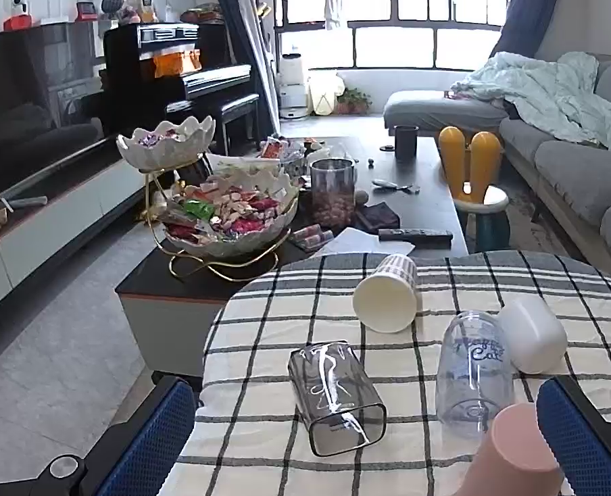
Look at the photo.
The scene depth at the paper cup @ column 386, row 292 is 46.0 cm.
Weighing the spot at pixel column 134, row 28 against the dark coffee table @ column 434, row 199 for camera distance, the nearer is the dark coffee table @ column 434, row 199.
The white cup @ column 532, row 334 sits 37.0 cm from the camera.
Of the pink cup @ column 507, row 478 and the spot at pixel column 458, row 55, the more distant from the viewpoint is the spot at pixel column 458, row 55.
The depth of the spot at pixel column 422, row 82 exceeds that of the spot at pixel column 55, row 391 by 336.6 cm.
From the lens, the spot at pixel column 464, row 372 is about 32.4 cm away.
